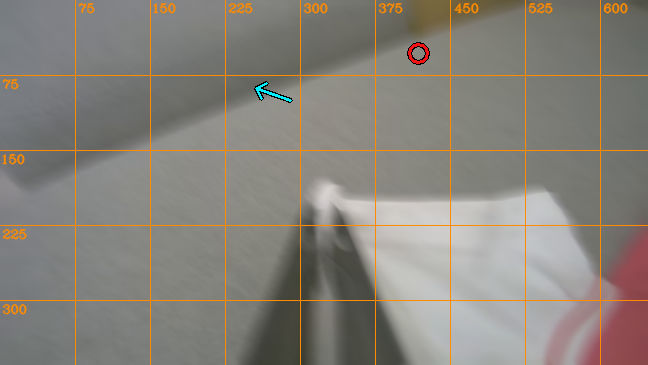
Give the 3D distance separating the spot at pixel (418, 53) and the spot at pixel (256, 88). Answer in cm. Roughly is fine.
Roughly 17cm
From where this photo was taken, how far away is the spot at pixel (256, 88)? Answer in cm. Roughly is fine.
Roughly 31cm
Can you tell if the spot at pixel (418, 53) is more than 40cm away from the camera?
No
